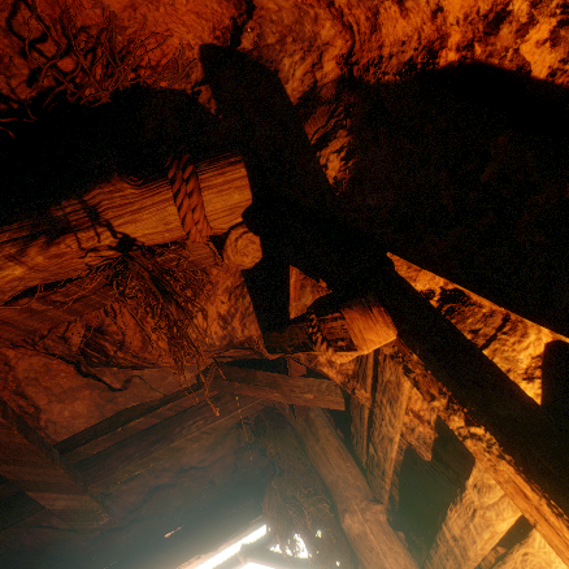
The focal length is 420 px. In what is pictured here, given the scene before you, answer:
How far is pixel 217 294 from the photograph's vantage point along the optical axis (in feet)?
10.1

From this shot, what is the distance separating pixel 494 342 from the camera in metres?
1.68

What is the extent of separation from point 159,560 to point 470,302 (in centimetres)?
541

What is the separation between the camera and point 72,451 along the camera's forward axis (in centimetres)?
354

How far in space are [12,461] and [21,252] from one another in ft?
6.44

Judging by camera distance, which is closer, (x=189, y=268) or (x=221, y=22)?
(x=221, y=22)

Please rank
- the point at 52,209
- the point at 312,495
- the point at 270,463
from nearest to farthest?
the point at 52,209
the point at 312,495
the point at 270,463

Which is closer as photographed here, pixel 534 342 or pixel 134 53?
pixel 534 342

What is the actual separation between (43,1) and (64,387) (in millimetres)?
2636

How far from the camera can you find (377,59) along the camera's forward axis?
154cm

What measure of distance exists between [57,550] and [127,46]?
491 centimetres

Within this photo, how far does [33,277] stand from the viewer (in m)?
1.83

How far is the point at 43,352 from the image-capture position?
303 centimetres

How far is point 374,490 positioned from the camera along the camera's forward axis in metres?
3.54

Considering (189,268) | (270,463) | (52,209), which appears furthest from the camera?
(270,463)

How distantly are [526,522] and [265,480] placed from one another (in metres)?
3.73

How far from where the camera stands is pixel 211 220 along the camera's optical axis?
204cm

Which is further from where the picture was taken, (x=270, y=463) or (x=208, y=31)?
(x=270, y=463)

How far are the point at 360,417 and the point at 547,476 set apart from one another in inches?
81.1

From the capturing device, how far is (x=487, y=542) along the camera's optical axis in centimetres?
208

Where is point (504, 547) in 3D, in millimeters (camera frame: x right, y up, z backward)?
(1372, -1626, -2621)

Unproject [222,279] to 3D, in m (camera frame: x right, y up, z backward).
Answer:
(-0.44, 0.04, -3.05)

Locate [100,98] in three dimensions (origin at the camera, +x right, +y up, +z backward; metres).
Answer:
(-0.93, 0.95, -2.10)
